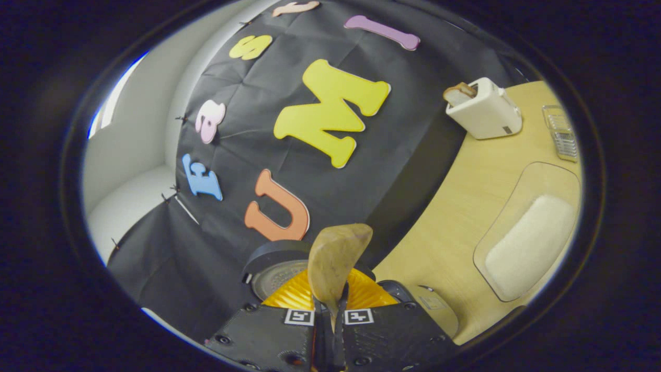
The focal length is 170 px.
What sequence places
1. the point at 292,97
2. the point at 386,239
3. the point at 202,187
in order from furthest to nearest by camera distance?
the point at 202,187, the point at 386,239, the point at 292,97

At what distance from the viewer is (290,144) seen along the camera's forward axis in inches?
22.82

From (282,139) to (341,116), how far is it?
8.78 inches

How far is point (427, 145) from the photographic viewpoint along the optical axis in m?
0.491

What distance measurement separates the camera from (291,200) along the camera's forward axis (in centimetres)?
63.9

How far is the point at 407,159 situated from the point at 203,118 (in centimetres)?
91.5

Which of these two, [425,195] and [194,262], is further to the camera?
[194,262]

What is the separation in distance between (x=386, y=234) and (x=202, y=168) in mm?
931

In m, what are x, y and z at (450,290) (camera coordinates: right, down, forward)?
(0.265, 0.243, 0.233)

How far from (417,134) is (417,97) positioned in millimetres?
146

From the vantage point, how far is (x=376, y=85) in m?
0.455

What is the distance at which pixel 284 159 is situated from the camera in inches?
23.68

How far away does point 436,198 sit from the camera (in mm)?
514

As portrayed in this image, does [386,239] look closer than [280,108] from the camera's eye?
No

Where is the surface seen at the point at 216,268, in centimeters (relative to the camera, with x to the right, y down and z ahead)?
(-61.5, 48.3, 67.0)

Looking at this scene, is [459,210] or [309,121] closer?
[459,210]

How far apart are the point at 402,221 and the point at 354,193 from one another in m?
0.215

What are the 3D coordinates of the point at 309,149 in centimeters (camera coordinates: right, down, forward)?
(-6.9, -14.1, 57.2)

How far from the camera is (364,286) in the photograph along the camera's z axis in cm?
8.9

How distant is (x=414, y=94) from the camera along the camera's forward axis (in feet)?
1.443

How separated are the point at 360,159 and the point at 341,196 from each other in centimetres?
16.0

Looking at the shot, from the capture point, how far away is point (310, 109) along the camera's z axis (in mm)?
523

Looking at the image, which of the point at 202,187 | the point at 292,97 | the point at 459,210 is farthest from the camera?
the point at 202,187
